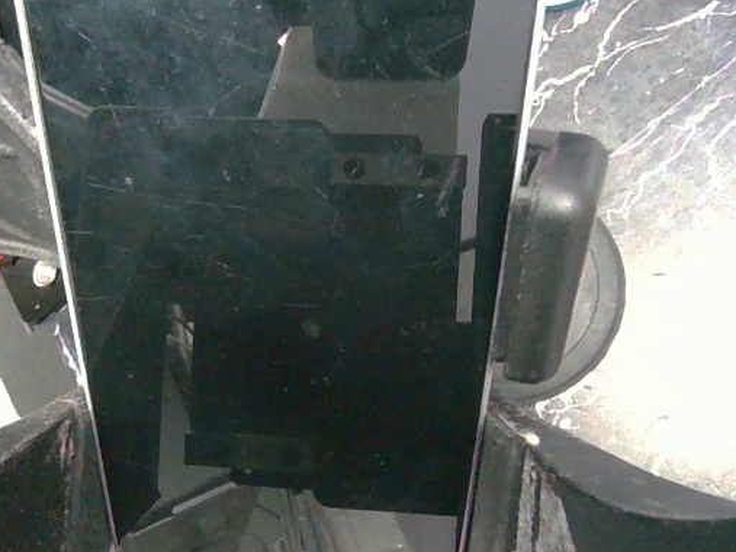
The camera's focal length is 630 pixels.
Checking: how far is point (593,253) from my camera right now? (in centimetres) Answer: 30.6 centimetres.
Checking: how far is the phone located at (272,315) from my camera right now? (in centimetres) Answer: 9.8 centimetres.
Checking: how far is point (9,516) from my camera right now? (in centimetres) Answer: 8.1 centimetres.
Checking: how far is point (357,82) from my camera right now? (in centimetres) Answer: 8.5 centimetres.
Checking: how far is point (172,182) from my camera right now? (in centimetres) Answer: 9.0 centimetres.
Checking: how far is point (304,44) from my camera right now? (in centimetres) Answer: 8.3 centimetres.
